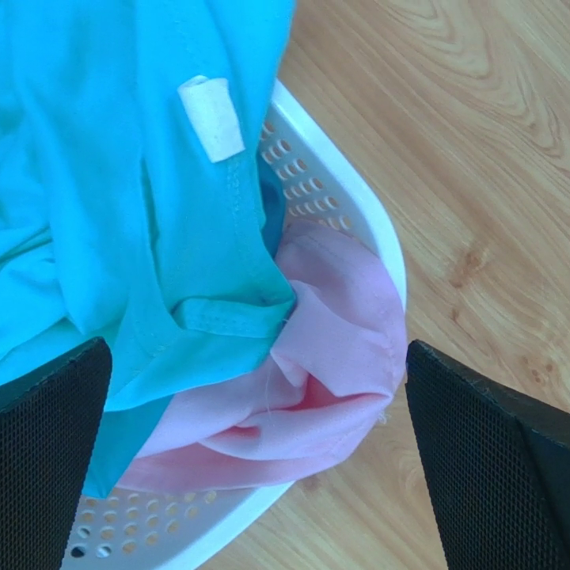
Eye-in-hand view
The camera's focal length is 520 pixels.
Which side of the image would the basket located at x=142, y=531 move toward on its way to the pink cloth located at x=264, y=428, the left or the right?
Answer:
Right.
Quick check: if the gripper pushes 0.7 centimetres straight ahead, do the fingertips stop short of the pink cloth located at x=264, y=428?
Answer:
Yes.
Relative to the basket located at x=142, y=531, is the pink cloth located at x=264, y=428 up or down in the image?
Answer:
Up.
